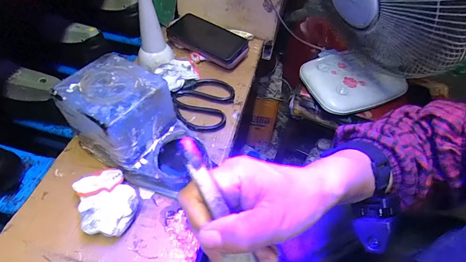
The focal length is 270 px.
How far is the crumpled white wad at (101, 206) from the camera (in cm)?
34.2
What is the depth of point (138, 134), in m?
0.313
